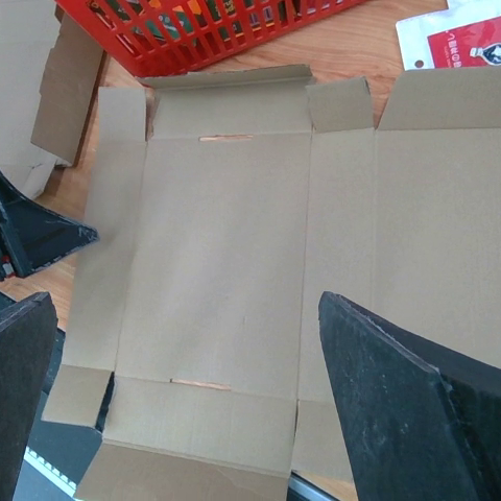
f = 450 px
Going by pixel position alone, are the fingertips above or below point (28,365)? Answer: The fingertips appear above point (28,365) in the image.
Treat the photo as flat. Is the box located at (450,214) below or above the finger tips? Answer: The box located at (450,214) appears above the finger tips in the photo.
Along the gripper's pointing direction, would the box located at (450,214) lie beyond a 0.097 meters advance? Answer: Yes.
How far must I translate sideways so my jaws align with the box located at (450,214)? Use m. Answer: Probably 0.238 meters right.
